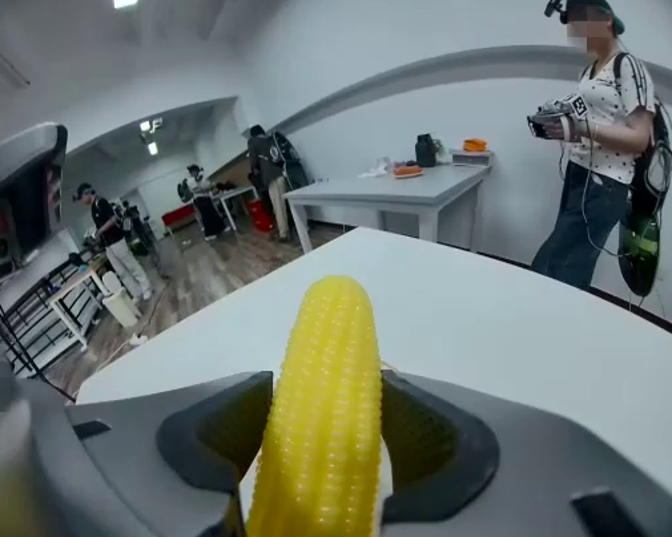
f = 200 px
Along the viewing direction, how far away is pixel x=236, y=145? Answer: In camera coordinates, pixel x=236, y=145 has a depth of 339 centimetres.
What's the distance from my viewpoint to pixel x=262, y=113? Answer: Pixel x=262, y=113 has a depth from the camera of 227 centimetres.
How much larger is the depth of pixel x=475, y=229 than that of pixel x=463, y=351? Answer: From the viewpoint, pixel x=475, y=229 is farther than pixel x=463, y=351 by approximately 117 centimetres.
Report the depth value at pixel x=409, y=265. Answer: Along the camera's viewing axis, pixel x=409, y=265 is 30 centimetres out.
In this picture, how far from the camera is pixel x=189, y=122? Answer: The depth of pixel x=189, y=122 is 404 centimetres.
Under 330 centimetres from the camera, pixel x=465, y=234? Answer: yes
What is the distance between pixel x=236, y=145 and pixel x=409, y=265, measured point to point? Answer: Pixel x=236, y=145 and pixel x=409, y=265 are 446 centimetres apart.
